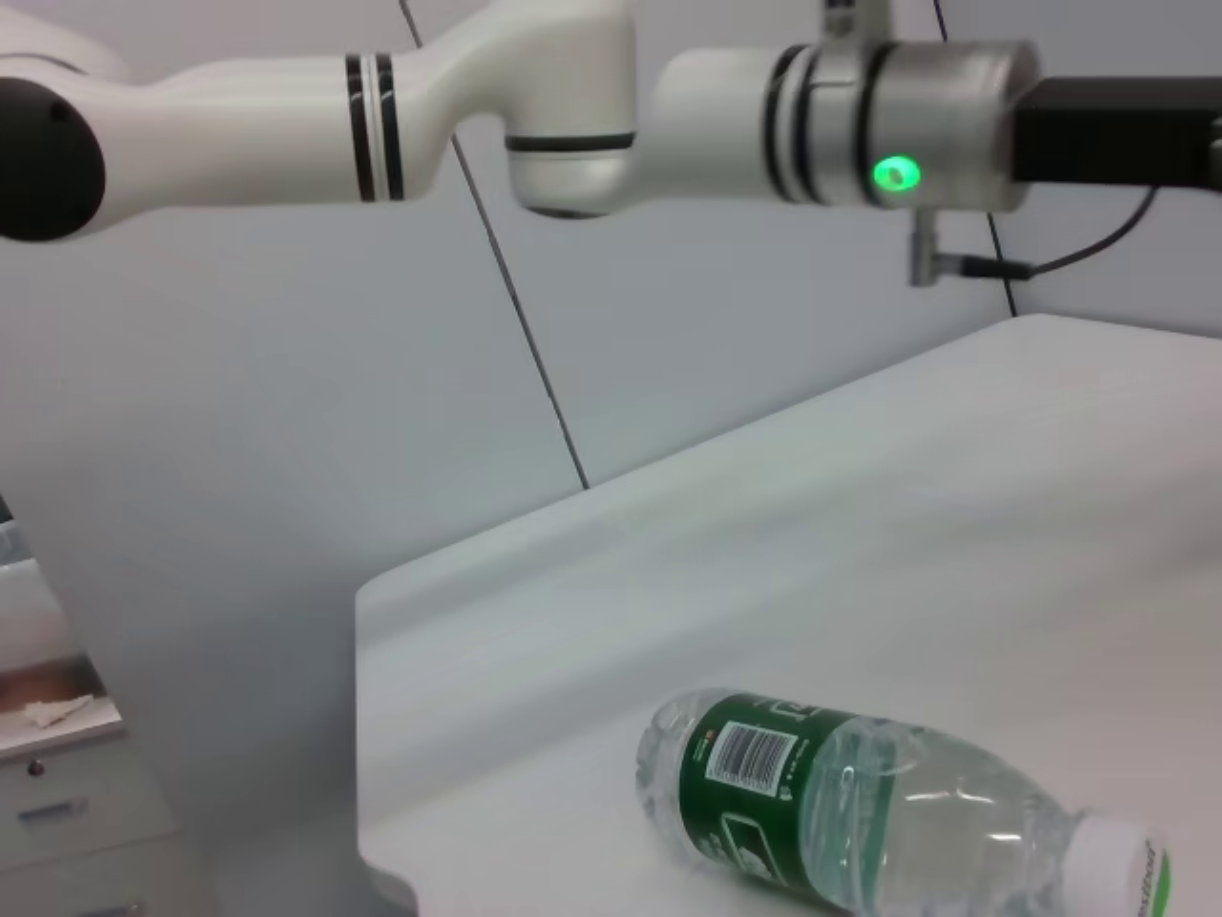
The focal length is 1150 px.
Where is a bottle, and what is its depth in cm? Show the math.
Pixel: (867, 828)
Edges: (635, 772), (1170, 876)
Apparent size = sqrt((1170 - 635)**2 + (876 - 772)**2) = 545 px
Real size ~ 17.9 cm
Distance = focal length * real size / apparent size = 1150 * 17.9 / 545 = 37.8 cm
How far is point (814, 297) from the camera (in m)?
0.954
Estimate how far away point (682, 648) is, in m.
0.609
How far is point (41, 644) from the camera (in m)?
1.471
